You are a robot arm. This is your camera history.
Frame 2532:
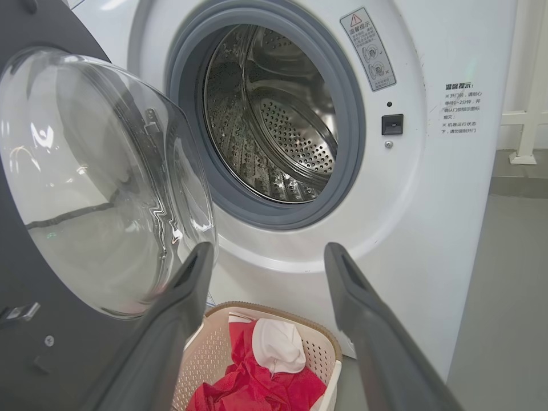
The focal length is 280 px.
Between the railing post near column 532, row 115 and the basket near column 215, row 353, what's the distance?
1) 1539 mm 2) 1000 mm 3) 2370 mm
2
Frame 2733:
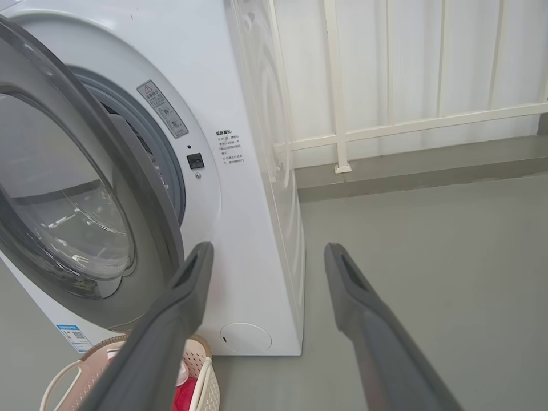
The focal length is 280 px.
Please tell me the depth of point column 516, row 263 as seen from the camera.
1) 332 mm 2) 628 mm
2
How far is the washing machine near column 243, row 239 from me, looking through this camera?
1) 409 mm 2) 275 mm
1
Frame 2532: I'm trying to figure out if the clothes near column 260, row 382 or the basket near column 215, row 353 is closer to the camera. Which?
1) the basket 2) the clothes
2
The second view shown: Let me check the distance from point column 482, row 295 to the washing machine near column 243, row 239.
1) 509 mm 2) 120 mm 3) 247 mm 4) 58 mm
1
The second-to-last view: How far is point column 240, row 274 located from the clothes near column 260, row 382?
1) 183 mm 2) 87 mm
1
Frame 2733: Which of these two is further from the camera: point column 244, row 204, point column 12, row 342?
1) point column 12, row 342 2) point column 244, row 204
1
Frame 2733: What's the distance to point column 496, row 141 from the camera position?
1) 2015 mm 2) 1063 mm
2
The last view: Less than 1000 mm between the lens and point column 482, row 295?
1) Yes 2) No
1
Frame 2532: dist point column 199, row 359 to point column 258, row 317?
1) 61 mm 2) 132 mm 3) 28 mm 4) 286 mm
2
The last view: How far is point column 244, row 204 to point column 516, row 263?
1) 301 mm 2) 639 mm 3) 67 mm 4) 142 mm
2
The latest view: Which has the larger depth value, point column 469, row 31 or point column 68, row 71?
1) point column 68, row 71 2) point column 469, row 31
2
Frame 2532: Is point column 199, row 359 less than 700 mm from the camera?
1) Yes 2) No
1
